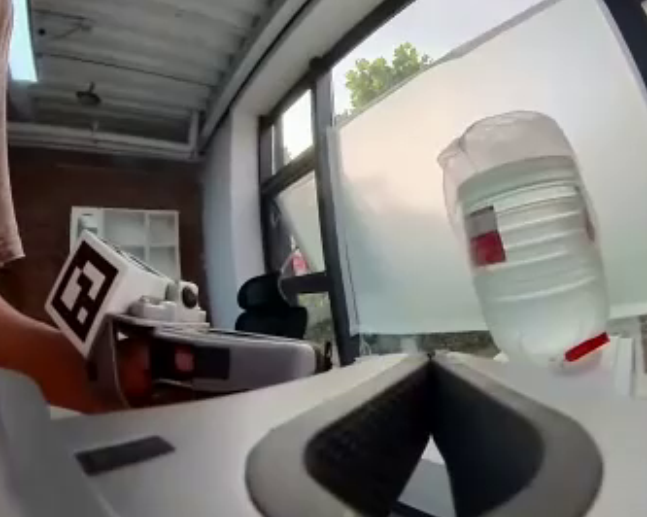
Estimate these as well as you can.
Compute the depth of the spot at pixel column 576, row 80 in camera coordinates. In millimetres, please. 618 mm or so.
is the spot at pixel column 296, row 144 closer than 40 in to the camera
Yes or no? No.
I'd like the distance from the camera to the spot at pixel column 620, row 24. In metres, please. It's roughly 0.40 m from the lens.
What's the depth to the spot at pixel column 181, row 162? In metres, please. The camera is 3.13 m from the spot at pixel column 181, row 162.
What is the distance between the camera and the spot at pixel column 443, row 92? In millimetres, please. 1085 mm, roughly.
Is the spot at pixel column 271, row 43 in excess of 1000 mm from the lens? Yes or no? Yes.
